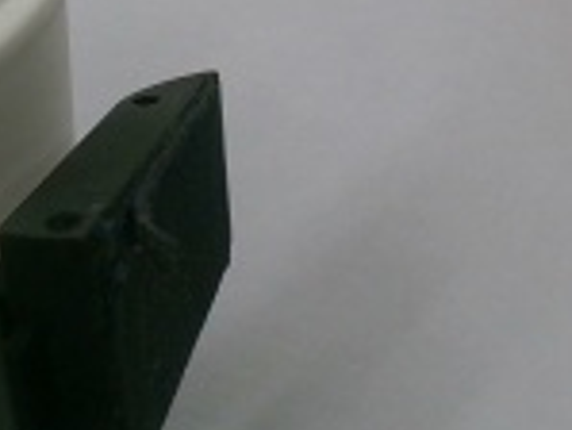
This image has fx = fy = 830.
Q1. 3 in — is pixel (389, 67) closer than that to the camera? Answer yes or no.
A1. no

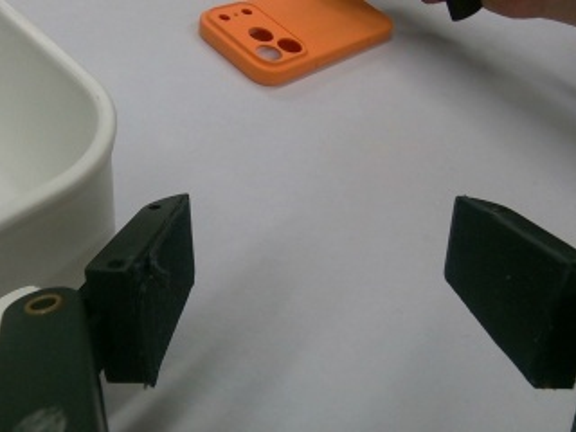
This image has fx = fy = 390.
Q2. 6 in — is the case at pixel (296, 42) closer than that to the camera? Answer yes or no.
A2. no

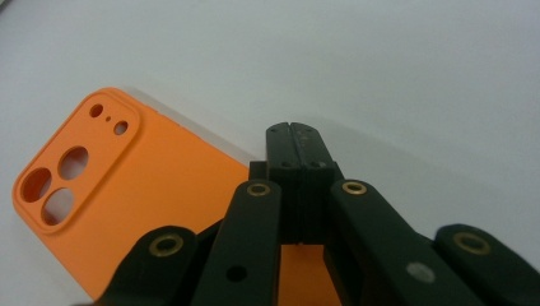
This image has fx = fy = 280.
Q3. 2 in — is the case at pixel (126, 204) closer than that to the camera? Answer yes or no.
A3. no

